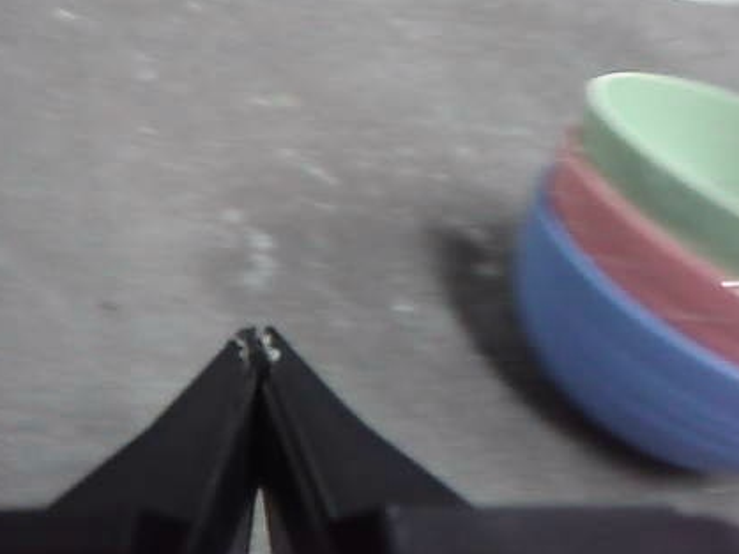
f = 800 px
Is the red bowl near (669,271) on the gripper's right or left side?
a) left b) right
b
The green bowl near (715,160) within 5.8 in of the fingers' ends?
a) No b) Yes
a
What forward advance puts the fingertips level with the red bowl near (669,271)?
a) 18.2 in b) 4.4 in c) 36.8 in d) 9.0 in
b
